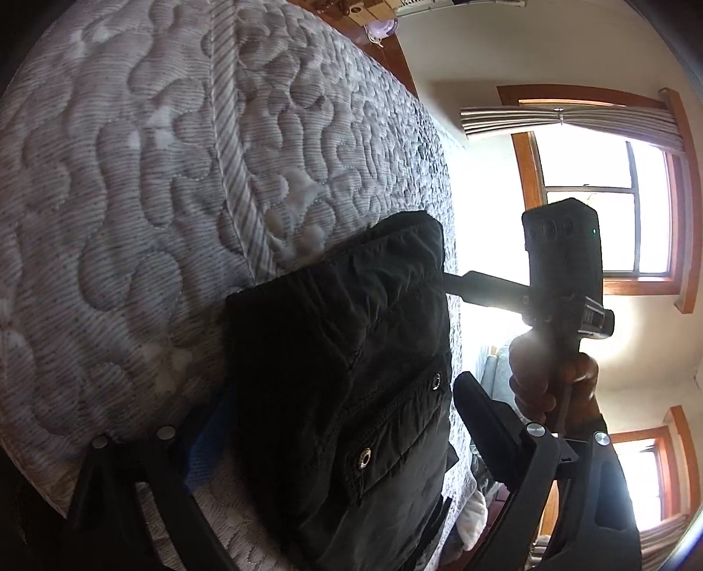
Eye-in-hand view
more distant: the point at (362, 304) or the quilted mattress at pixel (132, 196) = the point at (362, 304)
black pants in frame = 1
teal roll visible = 0
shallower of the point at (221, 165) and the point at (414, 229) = the point at (221, 165)
